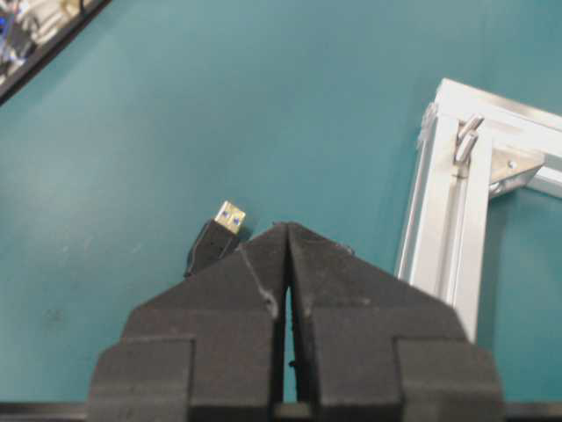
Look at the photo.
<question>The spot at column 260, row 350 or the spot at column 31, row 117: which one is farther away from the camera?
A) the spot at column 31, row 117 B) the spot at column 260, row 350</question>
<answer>A) the spot at column 31, row 117</answer>
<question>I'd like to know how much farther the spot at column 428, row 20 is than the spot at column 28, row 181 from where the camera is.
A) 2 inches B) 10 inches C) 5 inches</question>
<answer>C) 5 inches</answer>
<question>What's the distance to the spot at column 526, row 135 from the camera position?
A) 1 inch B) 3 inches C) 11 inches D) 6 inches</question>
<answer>C) 11 inches</answer>
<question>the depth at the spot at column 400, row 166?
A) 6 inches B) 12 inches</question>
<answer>B) 12 inches</answer>
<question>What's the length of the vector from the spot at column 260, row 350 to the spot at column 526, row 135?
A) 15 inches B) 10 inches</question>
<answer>B) 10 inches</answer>
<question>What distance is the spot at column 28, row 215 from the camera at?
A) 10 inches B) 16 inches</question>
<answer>A) 10 inches</answer>
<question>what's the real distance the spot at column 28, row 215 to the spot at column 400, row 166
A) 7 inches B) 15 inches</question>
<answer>A) 7 inches</answer>
